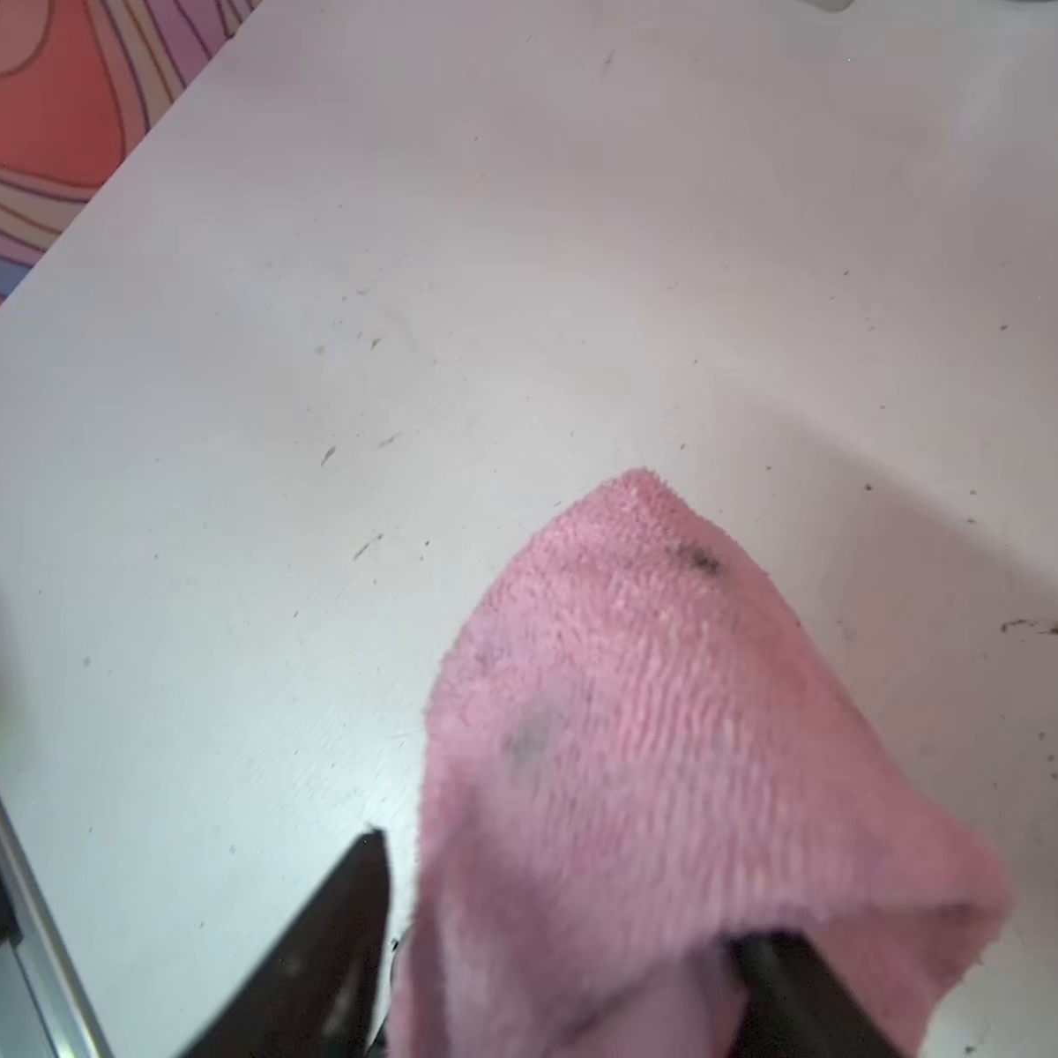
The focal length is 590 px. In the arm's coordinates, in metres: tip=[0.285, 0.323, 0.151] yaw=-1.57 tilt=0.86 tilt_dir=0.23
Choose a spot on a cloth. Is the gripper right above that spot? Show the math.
Cloth: at (644, 715)
Where the gripper would land: (643, 815)
Error right in the image ≈ 0.018 m
Error up in the image ≈ 0.020 m
Image right, in the arm's axes = (cos(yaw), sin(yaw)) = (cos(-1.57), sin(-1.57)) = (0.001, -1.000)
Image up, in the arm's axes = (-sin(yaw), cos(yaw)) = (1.000, 0.001)
Move = error right × image right + error up × image up = 0.018 × (0.001, -1.000) + 0.020 × (1.000, 0.001) = (0.020, -0.018) m
New position = tip + move = (0.285, 0.323) + (0.020, -0.018) = (0.305, 0.305) m
Distance to move = √(0.020² + (-0.018)²) = 0.027 m
Lined up (within 0.02 m)? 0.027 ≥ 0.02, so no
